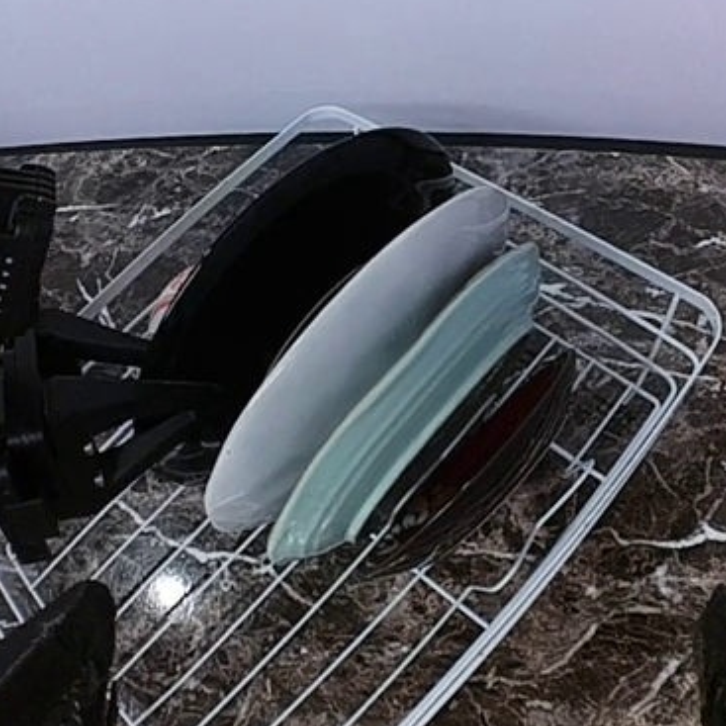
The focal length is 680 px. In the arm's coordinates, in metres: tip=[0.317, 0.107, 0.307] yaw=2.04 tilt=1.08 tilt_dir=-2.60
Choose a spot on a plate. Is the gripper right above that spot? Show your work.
Plate: pixel (368, 327)
Going straight down, the gripper lands at: (482, 696)
Gap right in the image ≈ -0.026 m
Gap up in the image ≈ 0.119 m
Image right, in the arm's axes = (cos(yaw), sin(yaw)) = (cos(2.04), sin(2.04)) = (-0.452, 0.892)
Image up, in the arm's axes = (-sin(yaw), cos(yaw)) = (-0.892, -0.452)
Move = gap right × image right + gap up × image up = -0.026 × (-0.452, 0.892) + 0.119 × (-0.892, -0.452) = (-0.094, -0.077) m
Goal = tip + move = (0.317, 0.107) + (-0.094, -0.077) = (0.223, 0.030) m
Length of the move = √((-0.094)² + (-0.077)²) = 0.122 m
Lined up (within 0.02 m)? 0.122 ≥ 0.02, so no
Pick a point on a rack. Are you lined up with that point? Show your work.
Rack: pixel (250, 659)
Going straight down, the gripper lands at: (482, 696)
Gap right in the image ≈ -0.138 m
Gap up in the image ≈ 0.020 m
Image right, in the arm's axes = (cos(yaw), sin(yaw)) = (cos(2.04), sin(2.04)) = (-0.452, 0.892)
Image up, in the arm's axes = (-sin(yaw), cos(yaw)) = (-0.892, -0.452)
Move = gap right × image right + gap up × image up = -0.138 × (-0.452, 0.892) + 0.020 × (-0.892, -0.452) = (0.045, -0.132) m
Goal = tip + move = (0.317, 0.107) + (0.045, -0.132) = (0.362, -0.025) m
Length of the move = √(0.045² + (-0.132)²) = 0.139 m
Lined up (within 0.02 m)? 0.139 ≥ 0.02, so no
